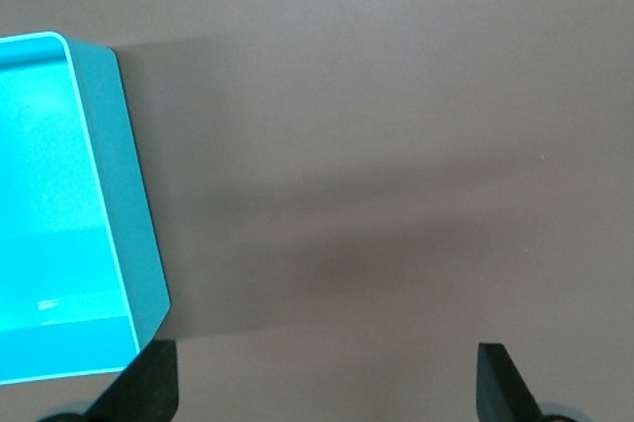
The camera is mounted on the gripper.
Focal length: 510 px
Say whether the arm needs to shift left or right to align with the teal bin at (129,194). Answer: left
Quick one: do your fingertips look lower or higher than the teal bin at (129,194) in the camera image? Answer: lower
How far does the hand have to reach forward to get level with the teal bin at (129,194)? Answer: 34.0 cm
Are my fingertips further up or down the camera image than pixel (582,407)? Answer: up
